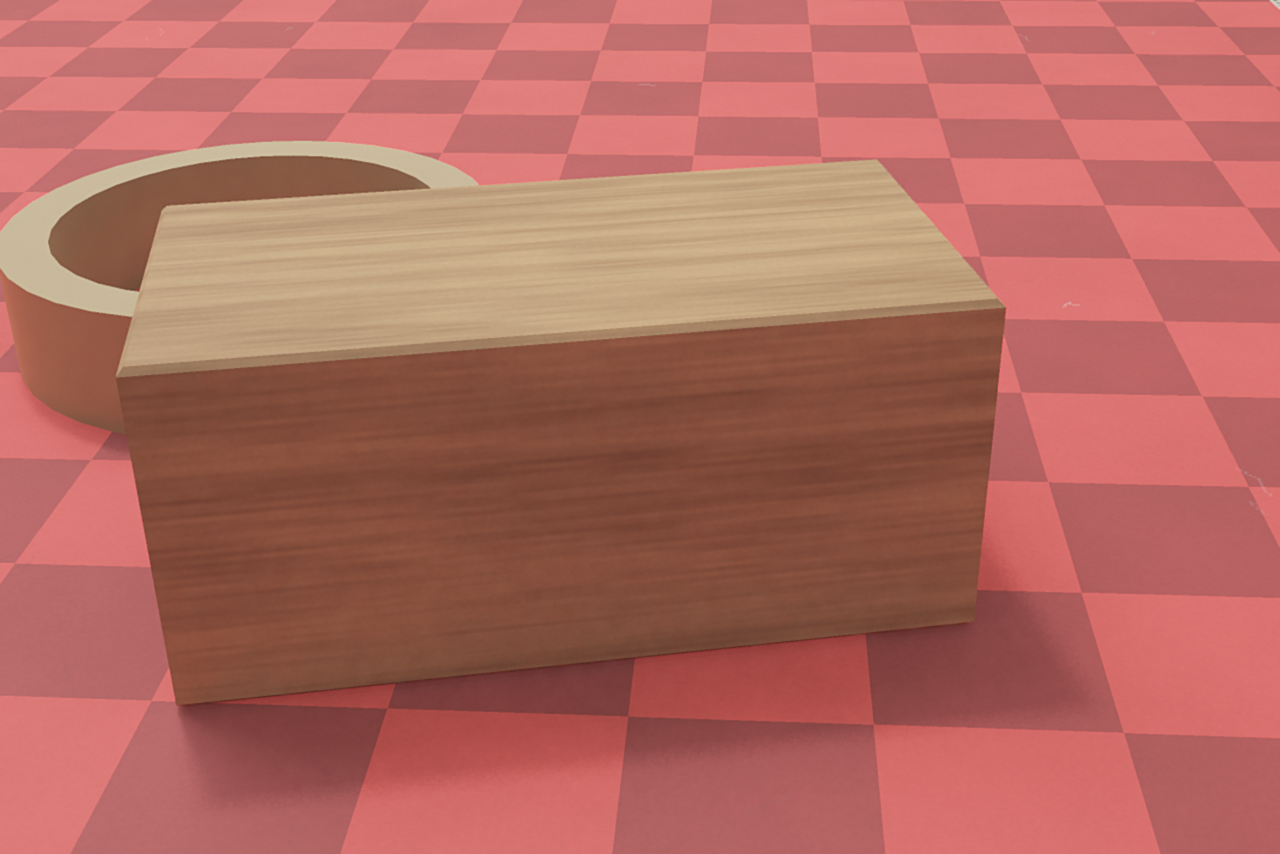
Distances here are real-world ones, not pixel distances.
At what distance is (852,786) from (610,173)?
0.774ft

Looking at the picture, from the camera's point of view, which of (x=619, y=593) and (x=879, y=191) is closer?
(x=619, y=593)

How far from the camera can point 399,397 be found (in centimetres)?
20.8

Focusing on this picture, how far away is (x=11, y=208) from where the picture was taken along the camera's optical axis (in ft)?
1.306

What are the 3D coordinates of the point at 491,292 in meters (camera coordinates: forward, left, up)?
(0.219, 0.020, 0.018)

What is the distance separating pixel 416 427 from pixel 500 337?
16 millimetres

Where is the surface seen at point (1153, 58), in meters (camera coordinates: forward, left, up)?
(0.501, -0.158, 0.113)

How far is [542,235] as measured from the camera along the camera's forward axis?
9.35 inches

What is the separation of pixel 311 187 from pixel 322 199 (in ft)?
0.368

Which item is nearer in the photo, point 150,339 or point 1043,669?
point 150,339

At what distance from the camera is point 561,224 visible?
0.241 m

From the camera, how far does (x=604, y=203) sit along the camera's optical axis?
24.9 cm

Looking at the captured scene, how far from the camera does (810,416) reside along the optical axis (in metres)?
0.219

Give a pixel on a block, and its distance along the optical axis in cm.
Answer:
[554, 425], 21.3 cm

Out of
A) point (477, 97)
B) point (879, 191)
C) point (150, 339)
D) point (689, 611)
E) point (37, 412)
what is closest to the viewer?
point (150, 339)

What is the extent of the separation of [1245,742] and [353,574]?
0.396ft

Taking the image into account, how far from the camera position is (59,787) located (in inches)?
8.31

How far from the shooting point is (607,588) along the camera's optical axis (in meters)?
0.226
